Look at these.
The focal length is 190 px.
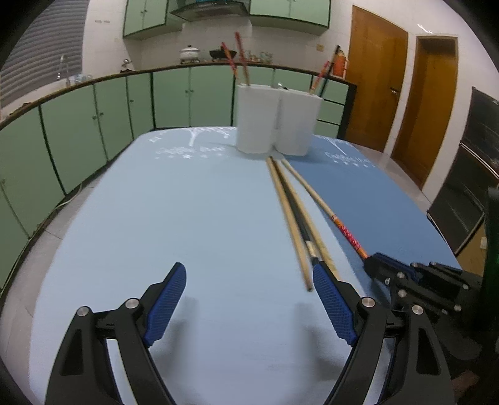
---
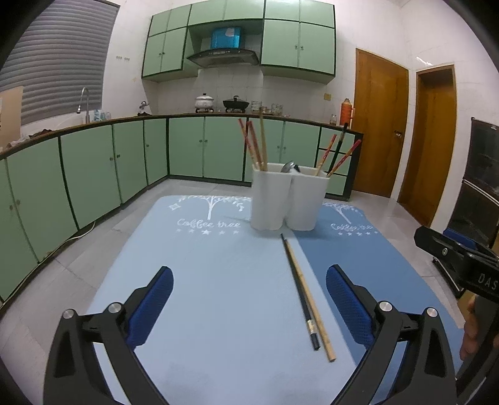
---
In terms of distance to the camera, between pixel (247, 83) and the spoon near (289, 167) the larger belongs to pixel (247, 83).
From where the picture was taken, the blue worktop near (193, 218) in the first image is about 202mm away.
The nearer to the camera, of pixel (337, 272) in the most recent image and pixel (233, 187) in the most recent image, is pixel (337, 272) in the most recent image.
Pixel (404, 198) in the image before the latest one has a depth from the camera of 290mm.
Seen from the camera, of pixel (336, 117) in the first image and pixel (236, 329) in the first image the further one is pixel (336, 117) in the first image.
